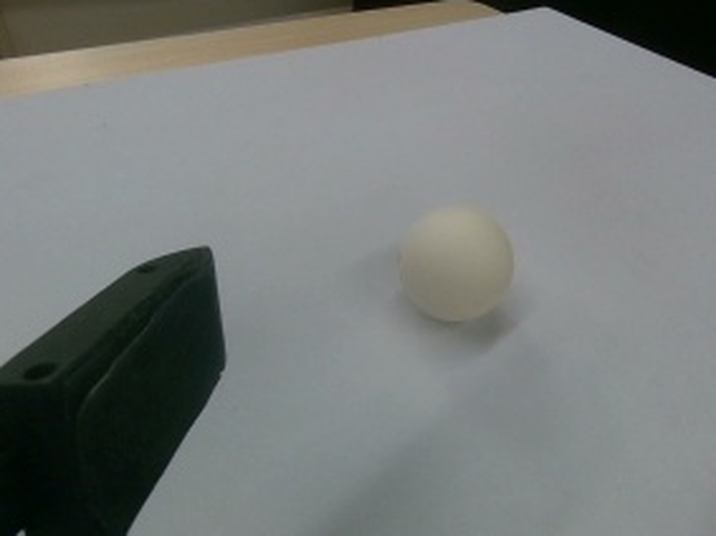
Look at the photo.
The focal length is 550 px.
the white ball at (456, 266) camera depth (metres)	0.18
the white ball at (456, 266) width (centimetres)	4
